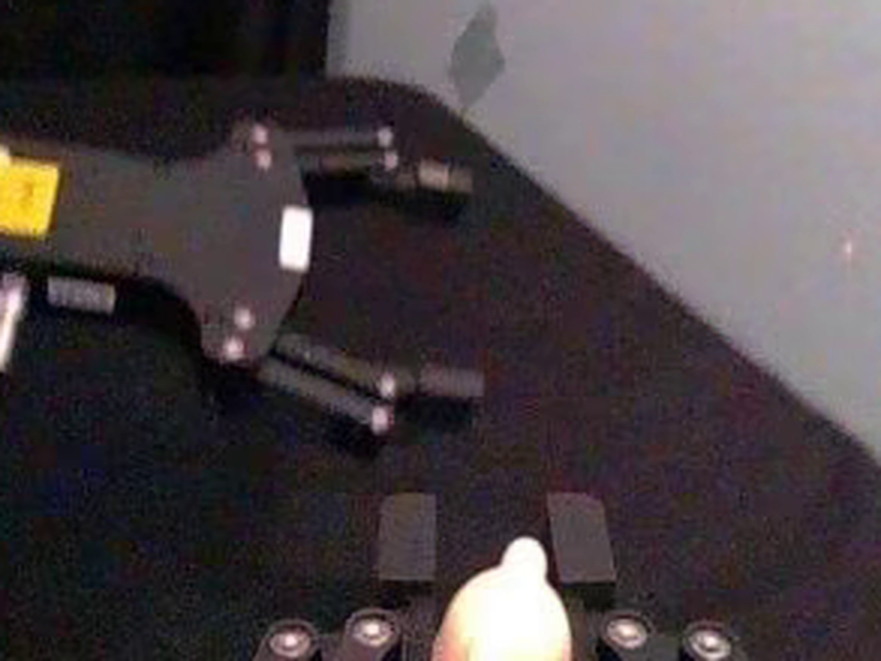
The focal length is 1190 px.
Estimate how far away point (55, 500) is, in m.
0.414
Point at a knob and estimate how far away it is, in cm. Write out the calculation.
Position in the image: (506, 638)
Edges: (434, 644), (572, 644)
Size in pixels = 572 - 434 = 138 px
Physical size ~ 1.5 cm
Distance = focal length * physical size / size in pixels = 1190 * 1.5 / 138 = 12.9 cm
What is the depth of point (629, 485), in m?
0.472
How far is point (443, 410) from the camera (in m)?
0.321
